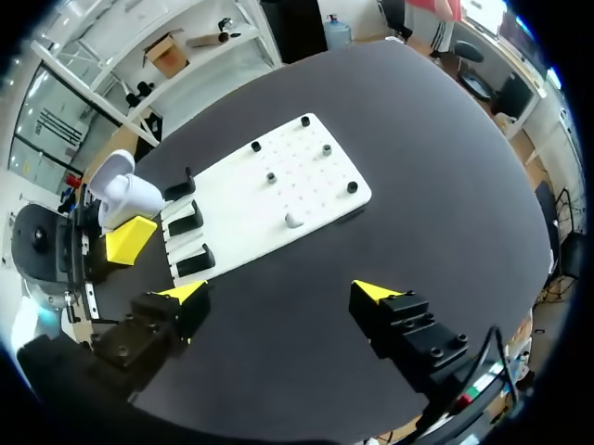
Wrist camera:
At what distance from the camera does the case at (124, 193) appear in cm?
approx. 8.6 cm
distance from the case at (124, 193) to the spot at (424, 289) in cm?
approx. 28.9 cm
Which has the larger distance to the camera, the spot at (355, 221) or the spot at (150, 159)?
the spot at (150, 159)
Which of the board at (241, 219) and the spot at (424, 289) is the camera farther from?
the board at (241, 219)
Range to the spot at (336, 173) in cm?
approx. 23.4 cm
